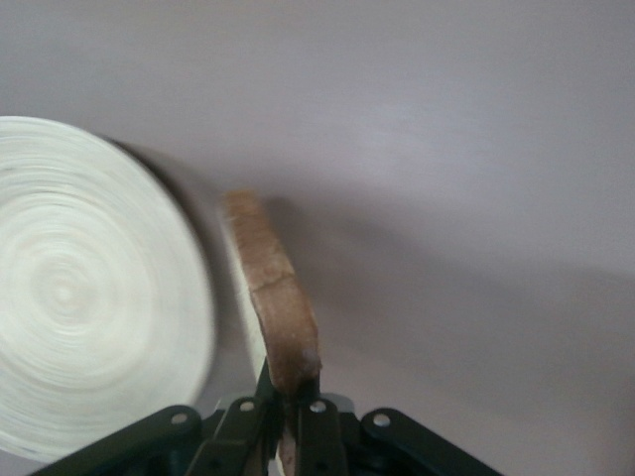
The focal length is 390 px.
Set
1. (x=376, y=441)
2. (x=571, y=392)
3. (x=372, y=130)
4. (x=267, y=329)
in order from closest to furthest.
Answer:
1. (x=376, y=441)
2. (x=267, y=329)
3. (x=372, y=130)
4. (x=571, y=392)

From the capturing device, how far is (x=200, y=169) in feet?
1.059

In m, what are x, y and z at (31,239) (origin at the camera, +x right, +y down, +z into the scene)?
(-0.254, 0.000, 0.334)

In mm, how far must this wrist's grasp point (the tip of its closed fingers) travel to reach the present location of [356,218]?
178

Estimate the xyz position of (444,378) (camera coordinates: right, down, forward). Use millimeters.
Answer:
(109, 122, 337)

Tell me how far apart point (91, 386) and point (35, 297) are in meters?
0.095

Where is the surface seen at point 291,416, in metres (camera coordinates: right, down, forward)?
(-0.010, 0.060, 0.130)

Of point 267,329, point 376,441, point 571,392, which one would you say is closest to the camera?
point 376,441

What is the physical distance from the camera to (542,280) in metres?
0.313

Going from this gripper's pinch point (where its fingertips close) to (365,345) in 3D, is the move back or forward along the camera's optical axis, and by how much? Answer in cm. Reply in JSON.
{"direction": "forward", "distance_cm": 17.4}

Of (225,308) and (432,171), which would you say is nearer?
(432,171)

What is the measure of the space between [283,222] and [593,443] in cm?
33.4

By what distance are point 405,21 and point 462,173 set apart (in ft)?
0.405

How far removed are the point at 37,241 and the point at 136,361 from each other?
137 millimetres

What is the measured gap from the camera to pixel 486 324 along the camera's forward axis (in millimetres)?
324

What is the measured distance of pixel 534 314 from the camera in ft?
1.046

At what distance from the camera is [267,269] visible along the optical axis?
145 millimetres

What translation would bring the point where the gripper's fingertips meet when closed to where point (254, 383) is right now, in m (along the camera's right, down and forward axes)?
(-0.050, 0.074, 0.192)

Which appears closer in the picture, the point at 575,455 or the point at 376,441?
the point at 376,441

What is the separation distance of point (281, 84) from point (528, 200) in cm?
21.7

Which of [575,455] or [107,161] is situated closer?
[107,161]

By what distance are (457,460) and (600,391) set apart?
12.59 inches

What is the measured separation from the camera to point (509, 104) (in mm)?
292

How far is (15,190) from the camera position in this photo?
0.322 meters

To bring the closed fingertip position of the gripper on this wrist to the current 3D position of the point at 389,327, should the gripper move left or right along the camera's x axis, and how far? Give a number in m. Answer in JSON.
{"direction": "right", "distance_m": 0.071}

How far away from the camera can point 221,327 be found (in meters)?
0.348

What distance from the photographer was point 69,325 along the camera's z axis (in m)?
0.340
